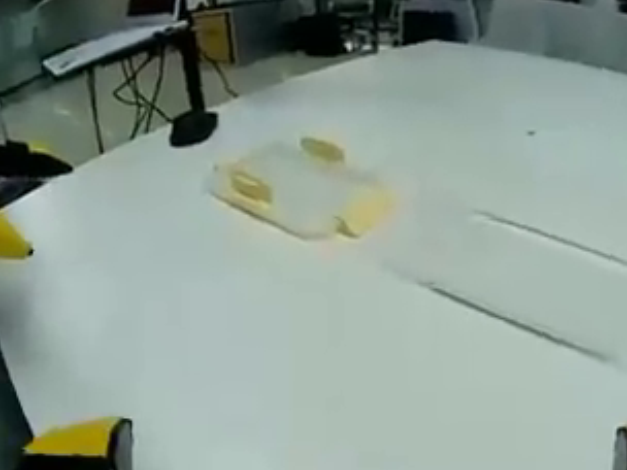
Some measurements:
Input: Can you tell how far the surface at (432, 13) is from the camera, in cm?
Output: 342.6 centimetres from the camera.
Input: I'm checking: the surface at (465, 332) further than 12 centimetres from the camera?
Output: Yep.
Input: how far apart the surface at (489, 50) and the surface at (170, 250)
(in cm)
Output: Looks like 97.9 centimetres.
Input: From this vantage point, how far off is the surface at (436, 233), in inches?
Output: Maybe 13.4 inches.
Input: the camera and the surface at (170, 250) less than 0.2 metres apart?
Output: Nope.
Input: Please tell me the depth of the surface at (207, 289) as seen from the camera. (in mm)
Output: That's 319 millimetres.
